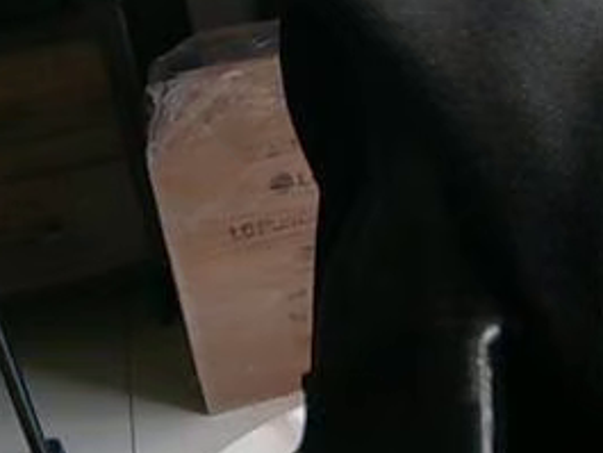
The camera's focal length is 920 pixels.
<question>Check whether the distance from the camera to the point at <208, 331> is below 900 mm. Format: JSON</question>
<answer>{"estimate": false}</answer>
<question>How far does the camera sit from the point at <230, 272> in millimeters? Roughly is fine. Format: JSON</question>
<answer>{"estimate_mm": 1222}</answer>
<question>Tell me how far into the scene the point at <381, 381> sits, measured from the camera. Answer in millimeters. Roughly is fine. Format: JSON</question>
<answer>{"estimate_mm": 87}</answer>
